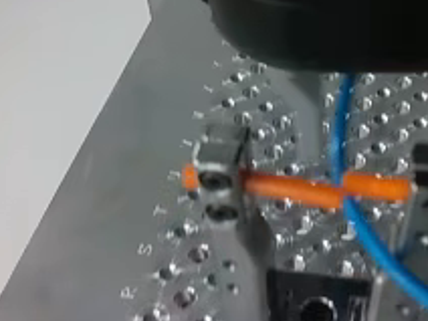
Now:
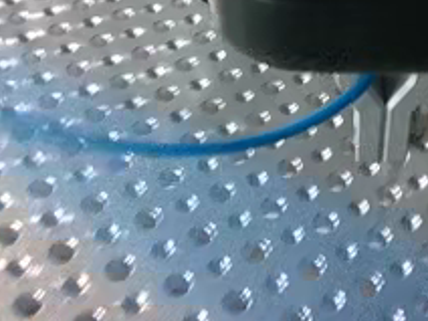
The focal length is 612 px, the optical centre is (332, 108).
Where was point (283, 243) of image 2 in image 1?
out of view
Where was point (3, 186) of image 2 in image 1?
out of view
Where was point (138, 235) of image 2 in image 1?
out of view
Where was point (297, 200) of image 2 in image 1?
out of view
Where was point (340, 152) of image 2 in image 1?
out of view
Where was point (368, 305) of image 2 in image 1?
out of view
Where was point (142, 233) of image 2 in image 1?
out of view
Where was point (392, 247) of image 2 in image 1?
out of view
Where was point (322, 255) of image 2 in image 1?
out of view
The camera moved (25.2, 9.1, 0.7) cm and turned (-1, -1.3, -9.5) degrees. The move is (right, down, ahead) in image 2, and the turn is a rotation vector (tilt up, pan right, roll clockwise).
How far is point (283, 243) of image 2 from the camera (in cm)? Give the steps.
Match in image 1: out of view, so can't triangulate
Estimated depth ~ 21.6 cm
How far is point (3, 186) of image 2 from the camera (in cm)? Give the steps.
Match in image 1: out of view, so can't triangulate
Estimated depth ~ 21.8 cm
